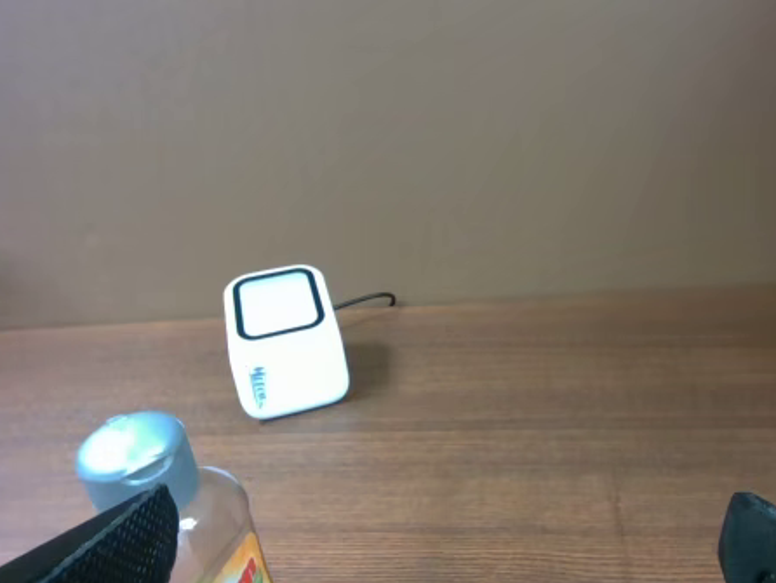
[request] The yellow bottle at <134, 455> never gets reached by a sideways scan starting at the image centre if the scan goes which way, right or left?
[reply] right
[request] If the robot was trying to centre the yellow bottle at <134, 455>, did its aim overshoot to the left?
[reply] no
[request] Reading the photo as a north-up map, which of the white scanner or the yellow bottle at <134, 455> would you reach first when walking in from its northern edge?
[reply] the white scanner
